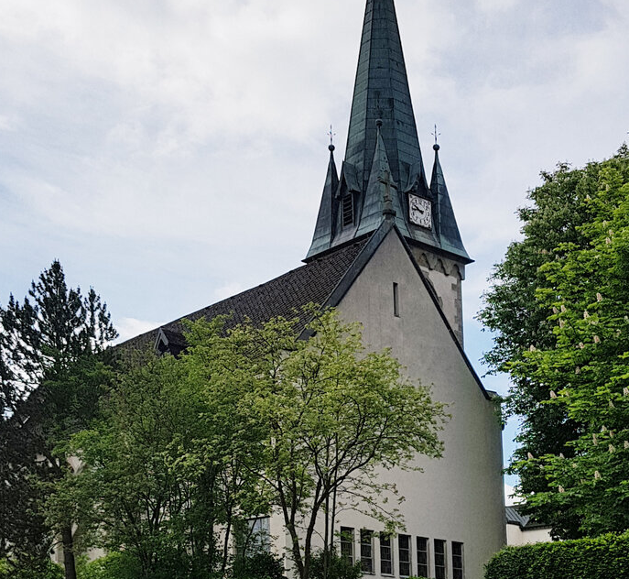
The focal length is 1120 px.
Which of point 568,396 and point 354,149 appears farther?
point 354,149

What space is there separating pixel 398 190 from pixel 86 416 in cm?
2980

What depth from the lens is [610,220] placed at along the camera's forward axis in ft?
108

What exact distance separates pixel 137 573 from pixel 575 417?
12762 millimetres

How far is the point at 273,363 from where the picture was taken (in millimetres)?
32974

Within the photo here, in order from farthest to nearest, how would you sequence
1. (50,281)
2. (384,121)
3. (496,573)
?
(384,121)
(50,281)
(496,573)

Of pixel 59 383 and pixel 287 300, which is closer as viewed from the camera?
pixel 59 383

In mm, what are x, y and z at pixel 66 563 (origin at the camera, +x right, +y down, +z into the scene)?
(-8369, 9248, 37521)

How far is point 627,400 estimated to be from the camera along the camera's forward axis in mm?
27539

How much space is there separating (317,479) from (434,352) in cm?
967

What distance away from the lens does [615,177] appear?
3279 cm

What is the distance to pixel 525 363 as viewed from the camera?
34.5 m

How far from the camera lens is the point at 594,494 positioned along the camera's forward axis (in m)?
29.5

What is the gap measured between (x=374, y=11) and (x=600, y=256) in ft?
123

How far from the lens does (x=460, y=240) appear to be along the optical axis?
213 ft

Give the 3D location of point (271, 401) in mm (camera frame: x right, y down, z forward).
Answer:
(-1172, 3054, 30450)

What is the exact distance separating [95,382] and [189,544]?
6.92 meters

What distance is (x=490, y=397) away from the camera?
45.2 meters

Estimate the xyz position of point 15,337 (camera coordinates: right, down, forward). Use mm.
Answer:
(-10550, 1695, 39386)

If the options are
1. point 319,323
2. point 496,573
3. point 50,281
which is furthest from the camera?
point 50,281

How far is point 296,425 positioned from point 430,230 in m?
34.6

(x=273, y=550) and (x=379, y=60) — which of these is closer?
(x=273, y=550)

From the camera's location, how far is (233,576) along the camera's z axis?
31103mm
